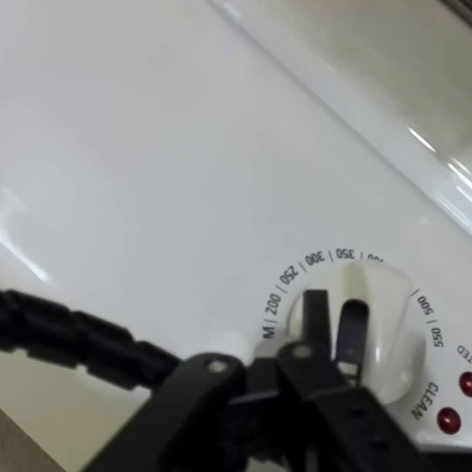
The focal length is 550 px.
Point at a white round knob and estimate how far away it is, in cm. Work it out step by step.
Position in the image: (369, 281)
Edge pixels: (348, 263), (407, 391)
Size in the image = √((407 - 348)² + (391 - 263)²) = 141 px
Physical size ≈ 5.1 cm
Distance from the camera = focal length · physical size / size in the image = 550 · 5.1 / 141 = 19.9 cm
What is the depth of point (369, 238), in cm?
21.6
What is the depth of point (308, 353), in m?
0.12
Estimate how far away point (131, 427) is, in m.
0.10
